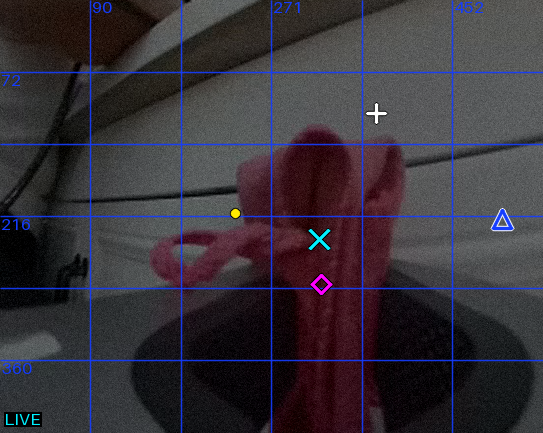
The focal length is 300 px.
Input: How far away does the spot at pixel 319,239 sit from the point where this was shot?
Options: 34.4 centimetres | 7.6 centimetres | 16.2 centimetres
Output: 7.6 centimetres
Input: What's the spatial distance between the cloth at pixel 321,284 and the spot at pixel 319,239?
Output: 1.1 centimetres.
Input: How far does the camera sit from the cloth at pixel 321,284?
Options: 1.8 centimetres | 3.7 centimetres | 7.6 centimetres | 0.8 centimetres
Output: 7.6 centimetres
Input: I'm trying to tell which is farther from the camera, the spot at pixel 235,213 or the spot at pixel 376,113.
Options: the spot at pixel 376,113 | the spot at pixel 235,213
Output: the spot at pixel 235,213
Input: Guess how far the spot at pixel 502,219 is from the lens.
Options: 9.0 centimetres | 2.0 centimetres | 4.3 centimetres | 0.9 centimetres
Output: 9.0 centimetres
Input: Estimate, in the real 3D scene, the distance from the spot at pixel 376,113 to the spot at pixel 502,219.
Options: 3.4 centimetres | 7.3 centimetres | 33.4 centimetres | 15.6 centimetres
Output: 7.3 centimetres
